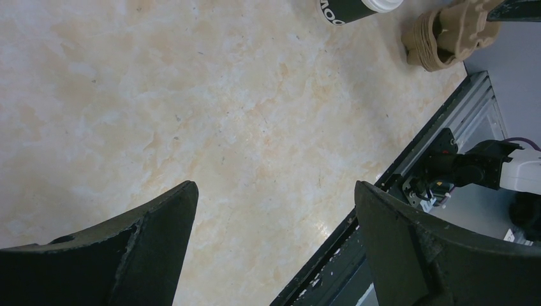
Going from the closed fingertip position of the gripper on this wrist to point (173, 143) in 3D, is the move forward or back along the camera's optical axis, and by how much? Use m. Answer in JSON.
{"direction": "forward", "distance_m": 0.204}

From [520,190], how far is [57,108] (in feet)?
2.150

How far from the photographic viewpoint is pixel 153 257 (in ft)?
0.318

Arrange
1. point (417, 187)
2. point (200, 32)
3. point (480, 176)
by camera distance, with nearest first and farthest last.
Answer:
point (200, 32) → point (480, 176) → point (417, 187)

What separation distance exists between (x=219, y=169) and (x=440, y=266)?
33.5 cm

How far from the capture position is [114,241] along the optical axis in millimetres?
74

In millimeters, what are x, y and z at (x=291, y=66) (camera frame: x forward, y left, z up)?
(428, -25, 134)

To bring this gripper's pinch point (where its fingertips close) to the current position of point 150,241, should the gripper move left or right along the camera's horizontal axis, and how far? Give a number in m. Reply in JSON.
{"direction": "left", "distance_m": 0.043}

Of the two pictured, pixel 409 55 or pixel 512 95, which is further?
pixel 512 95

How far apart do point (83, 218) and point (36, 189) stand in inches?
2.18

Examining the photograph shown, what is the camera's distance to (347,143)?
19.32 inches

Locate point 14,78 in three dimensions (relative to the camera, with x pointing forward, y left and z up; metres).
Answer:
(0.277, 0.265, 0.076)

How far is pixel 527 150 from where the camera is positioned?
45.4 cm

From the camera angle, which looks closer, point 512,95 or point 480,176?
point 480,176

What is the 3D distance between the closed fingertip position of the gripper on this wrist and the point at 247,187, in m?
0.262

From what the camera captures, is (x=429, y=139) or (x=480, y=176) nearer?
(x=480, y=176)

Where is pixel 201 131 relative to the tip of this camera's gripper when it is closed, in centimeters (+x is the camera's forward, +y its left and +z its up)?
(22.0, 9.9, 4.8)

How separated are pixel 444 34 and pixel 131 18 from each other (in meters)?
0.507

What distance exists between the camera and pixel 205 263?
0.383 meters

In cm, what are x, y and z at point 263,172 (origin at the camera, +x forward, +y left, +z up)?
(41.7, 1.7, -2.9)

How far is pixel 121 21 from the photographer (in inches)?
12.50

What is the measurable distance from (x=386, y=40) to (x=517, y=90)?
41.8 centimetres

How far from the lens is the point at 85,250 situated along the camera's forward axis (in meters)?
0.063

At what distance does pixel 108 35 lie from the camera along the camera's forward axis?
1.024 feet

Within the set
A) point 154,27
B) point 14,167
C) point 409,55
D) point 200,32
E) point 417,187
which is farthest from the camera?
point 417,187

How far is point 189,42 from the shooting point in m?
0.354

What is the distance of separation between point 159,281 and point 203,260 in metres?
0.302
